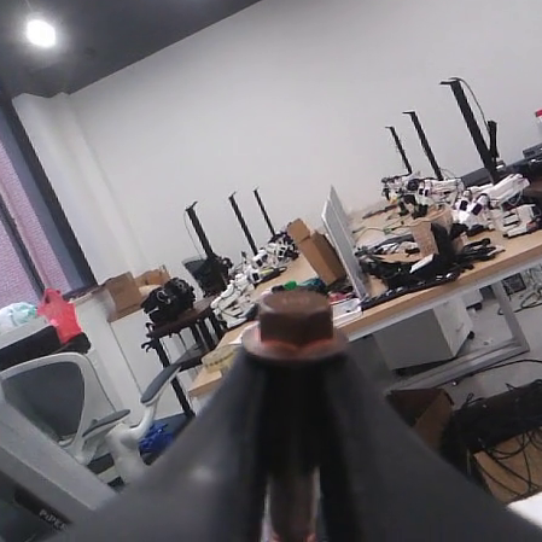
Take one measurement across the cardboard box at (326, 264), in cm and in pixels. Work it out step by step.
Actual size ≈ 18.9 cm
Edge pixels: (309, 238), (336, 279)
Size in the image = sqrt((336 - 309)^2 + (279 - 238)^2) = 49 px
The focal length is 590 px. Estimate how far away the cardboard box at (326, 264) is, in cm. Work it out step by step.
Depth = focal length * actual size / size in the image = 590 * 18.9 / 49 = 227.6 cm
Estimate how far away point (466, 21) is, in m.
4.59
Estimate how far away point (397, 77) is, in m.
4.75
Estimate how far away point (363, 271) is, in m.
2.31
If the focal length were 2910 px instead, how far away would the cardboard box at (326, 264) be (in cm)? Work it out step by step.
Depth = focal length * actual size / size in the image = 2910 * 18.9 / 49 = 1122.4 cm
